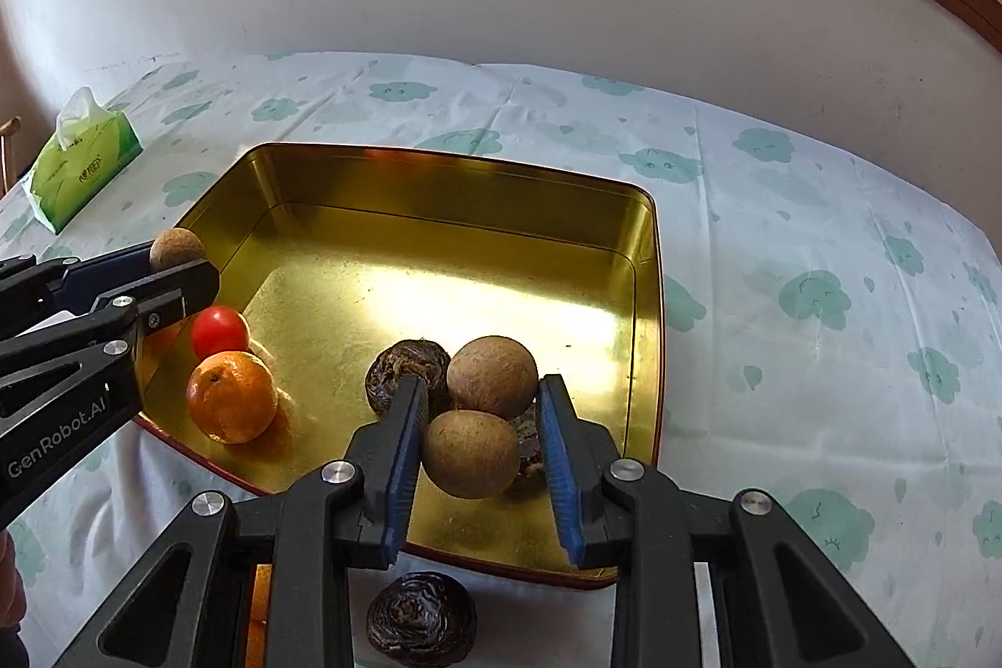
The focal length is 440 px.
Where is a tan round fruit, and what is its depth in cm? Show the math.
Pixel: (492, 375)
Opposite edges: (449, 365), (536, 386)
Size in the image = √((536 - 449)² + (386 - 365)²) = 89 px
Real size ≈ 2.4 cm
Depth = focal length × real size / size in the image = 440 × 2.4 / 89 = 11.9 cm
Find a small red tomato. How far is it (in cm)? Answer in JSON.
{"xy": [220, 332], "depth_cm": 18.0}
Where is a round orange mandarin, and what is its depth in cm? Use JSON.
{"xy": [231, 396], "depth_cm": 15.3}
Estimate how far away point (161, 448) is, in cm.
16.4
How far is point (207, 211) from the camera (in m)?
0.215
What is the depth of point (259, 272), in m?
0.239
